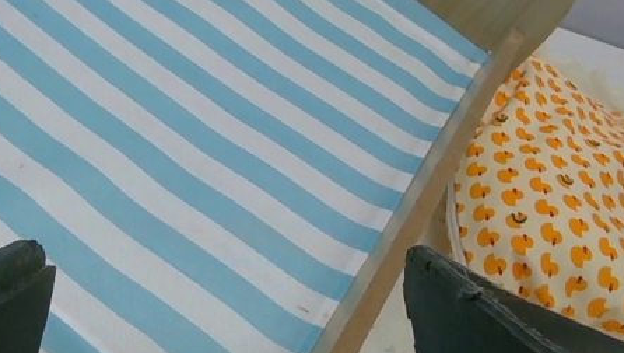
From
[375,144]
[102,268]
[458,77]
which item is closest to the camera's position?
[102,268]

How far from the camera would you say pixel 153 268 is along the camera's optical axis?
29.1cm

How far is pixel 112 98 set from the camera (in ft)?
1.139

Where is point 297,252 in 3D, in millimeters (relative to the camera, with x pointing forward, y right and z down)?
(336, -9, 42)

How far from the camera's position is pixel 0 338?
0.112m

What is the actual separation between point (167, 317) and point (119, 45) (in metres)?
0.188

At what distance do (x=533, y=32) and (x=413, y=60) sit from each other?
111 millimetres

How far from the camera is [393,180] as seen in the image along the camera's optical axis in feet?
1.319

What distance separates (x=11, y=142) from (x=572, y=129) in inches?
17.54

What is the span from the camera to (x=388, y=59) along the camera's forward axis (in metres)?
0.476

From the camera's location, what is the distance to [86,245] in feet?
0.923

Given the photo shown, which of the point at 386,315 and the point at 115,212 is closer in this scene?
the point at 115,212

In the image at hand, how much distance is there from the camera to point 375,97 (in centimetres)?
44.6

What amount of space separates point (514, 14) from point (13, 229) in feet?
1.388

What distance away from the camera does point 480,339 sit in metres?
0.102

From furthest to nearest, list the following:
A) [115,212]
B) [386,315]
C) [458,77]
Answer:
[458,77]
[386,315]
[115,212]

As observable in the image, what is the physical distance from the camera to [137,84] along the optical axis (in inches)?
14.30

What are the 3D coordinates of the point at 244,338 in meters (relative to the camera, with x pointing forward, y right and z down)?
(0.289, -0.033, 0.078)

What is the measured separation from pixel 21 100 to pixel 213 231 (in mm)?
127

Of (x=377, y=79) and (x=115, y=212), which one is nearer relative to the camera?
(x=115, y=212)

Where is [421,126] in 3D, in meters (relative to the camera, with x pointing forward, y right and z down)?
(0.447, 0.078, -0.036)

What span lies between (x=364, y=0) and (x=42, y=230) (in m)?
0.332

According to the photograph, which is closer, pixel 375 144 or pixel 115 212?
pixel 115 212
